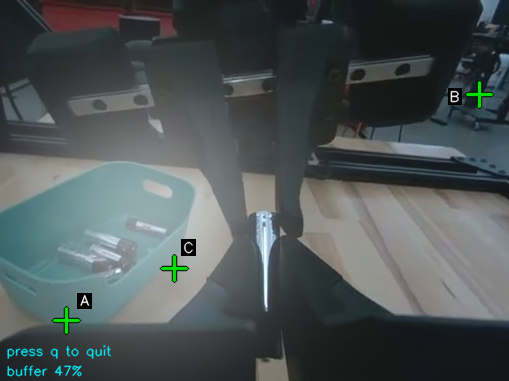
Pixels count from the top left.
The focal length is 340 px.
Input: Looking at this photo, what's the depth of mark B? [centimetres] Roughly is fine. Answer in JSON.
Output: {"value_cm": 415}
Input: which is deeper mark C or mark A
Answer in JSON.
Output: {"value": "mark C"}
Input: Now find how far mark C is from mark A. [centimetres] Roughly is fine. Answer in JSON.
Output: {"value_cm": 10}
